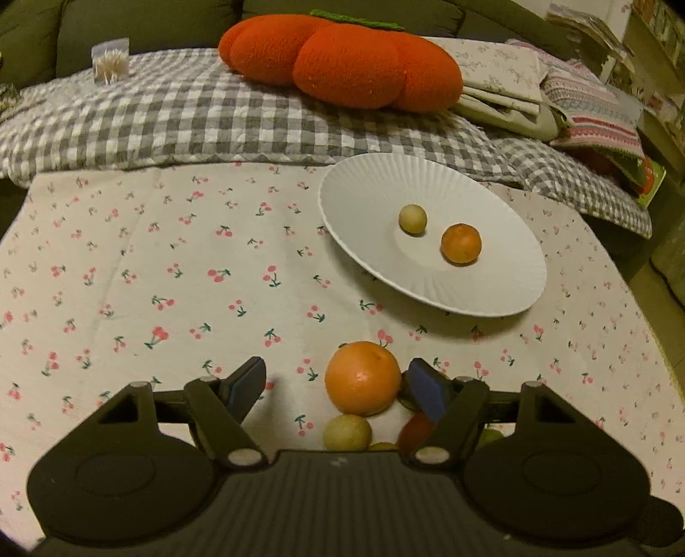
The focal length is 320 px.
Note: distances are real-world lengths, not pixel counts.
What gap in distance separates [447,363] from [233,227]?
0.199 m

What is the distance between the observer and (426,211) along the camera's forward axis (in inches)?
12.18

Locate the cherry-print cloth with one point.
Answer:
(171, 266)

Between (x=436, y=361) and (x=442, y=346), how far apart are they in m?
0.013

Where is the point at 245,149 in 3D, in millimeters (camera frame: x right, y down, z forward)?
(-100, -149, 310)

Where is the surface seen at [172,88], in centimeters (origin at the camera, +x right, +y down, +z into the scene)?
(-20.6, -24.8, 30.0)

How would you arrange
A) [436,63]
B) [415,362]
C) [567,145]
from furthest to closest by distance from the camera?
1. [567,145]
2. [436,63]
3. [415,362]

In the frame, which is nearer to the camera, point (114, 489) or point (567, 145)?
point (114, 489)

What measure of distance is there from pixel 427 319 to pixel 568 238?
0.303 metres

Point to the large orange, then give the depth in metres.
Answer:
(363, 377), 0.158 metres

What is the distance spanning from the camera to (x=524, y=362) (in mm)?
217

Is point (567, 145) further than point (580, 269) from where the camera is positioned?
Yes

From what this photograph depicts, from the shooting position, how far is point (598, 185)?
0.476 m

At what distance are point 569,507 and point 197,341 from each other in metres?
0.200

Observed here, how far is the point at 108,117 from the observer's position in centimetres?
26.2

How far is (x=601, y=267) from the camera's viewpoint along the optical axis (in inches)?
13.06

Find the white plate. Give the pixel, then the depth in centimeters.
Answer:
(492,296), 22.8 centimeters

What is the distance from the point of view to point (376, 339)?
21.2 cm

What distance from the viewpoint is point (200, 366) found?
17.7 centimetres

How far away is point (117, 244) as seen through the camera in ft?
0.727

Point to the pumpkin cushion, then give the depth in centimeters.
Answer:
(343, 60), 28.0 centimeters
